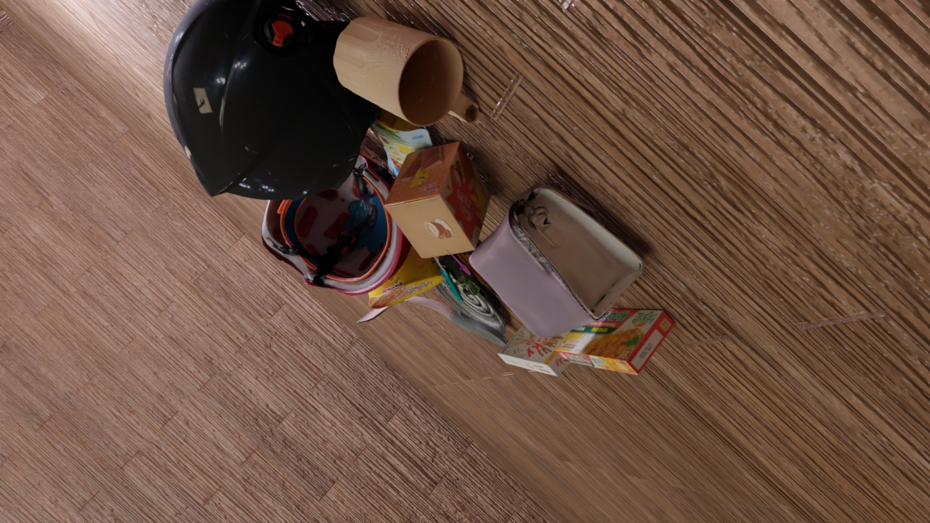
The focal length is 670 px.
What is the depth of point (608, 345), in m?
0.794
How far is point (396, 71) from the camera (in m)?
0.625
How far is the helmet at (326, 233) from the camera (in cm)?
100.1
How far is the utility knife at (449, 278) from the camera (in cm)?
107.2
